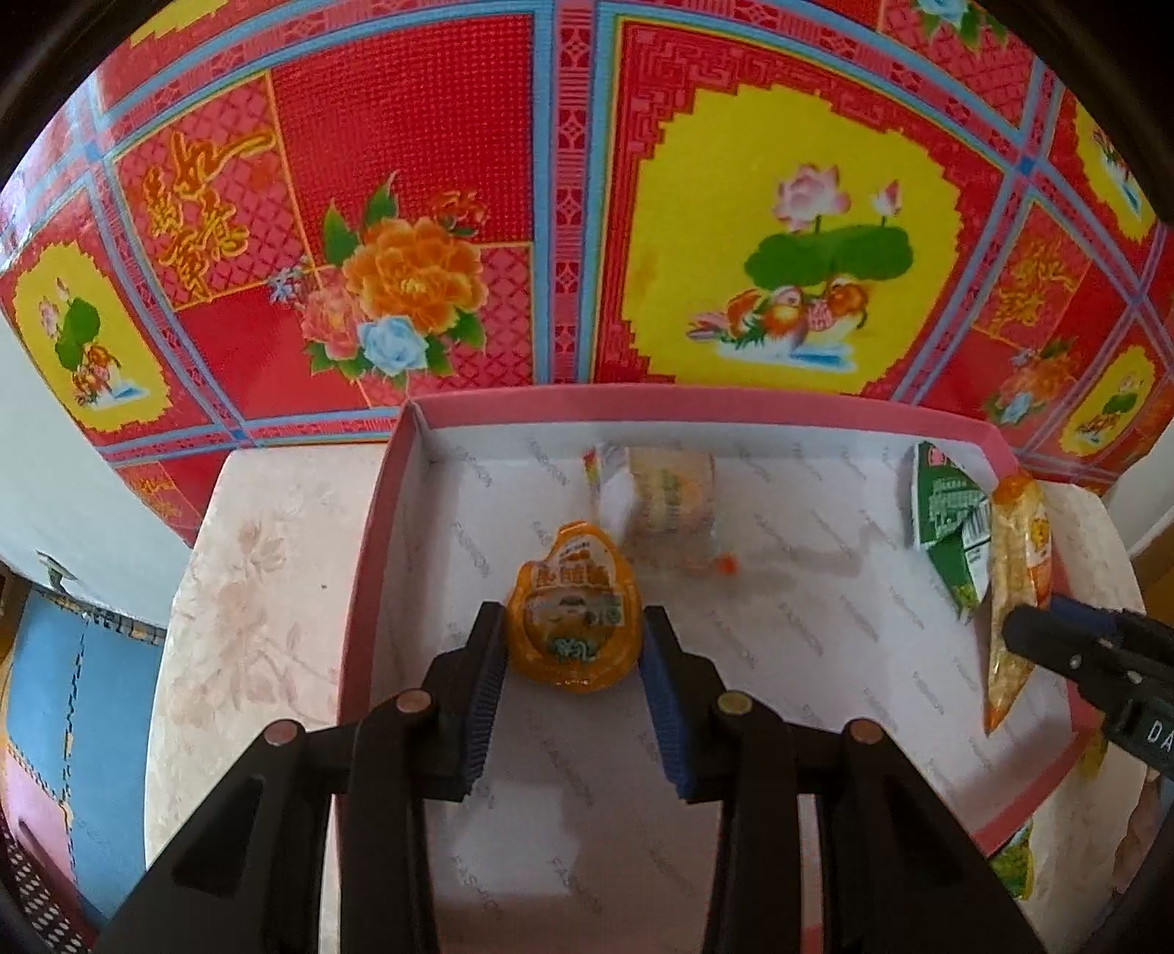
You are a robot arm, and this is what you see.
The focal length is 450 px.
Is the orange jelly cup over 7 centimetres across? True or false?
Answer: false
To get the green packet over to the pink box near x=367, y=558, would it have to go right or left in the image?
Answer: left
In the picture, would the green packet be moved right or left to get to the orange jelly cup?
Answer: left
